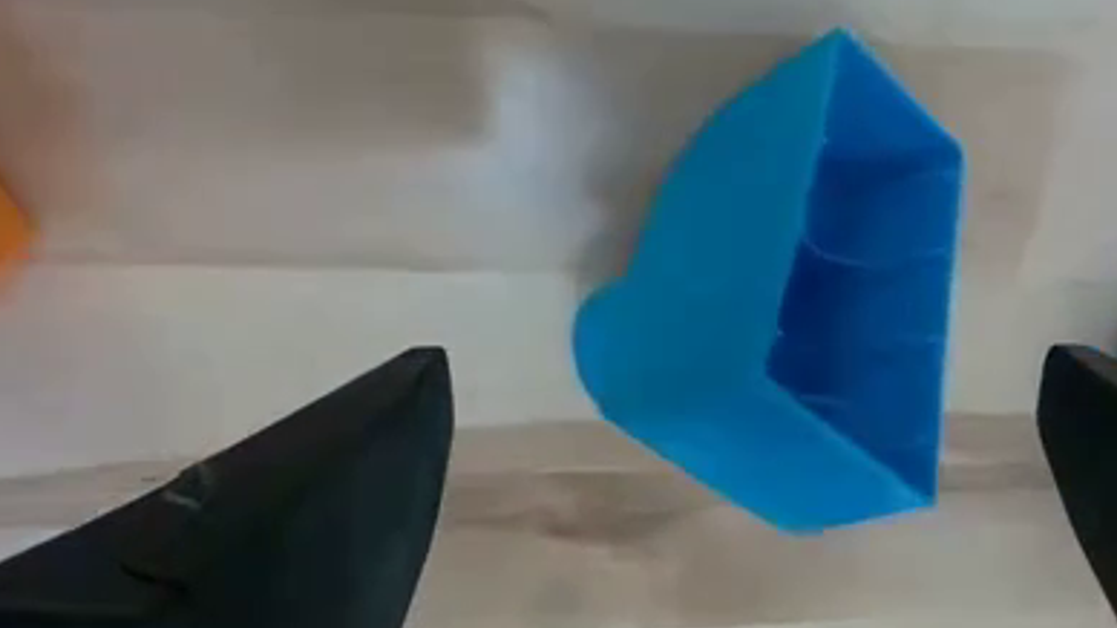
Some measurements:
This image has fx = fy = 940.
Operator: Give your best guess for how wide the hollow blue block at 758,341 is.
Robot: ~2.1 in
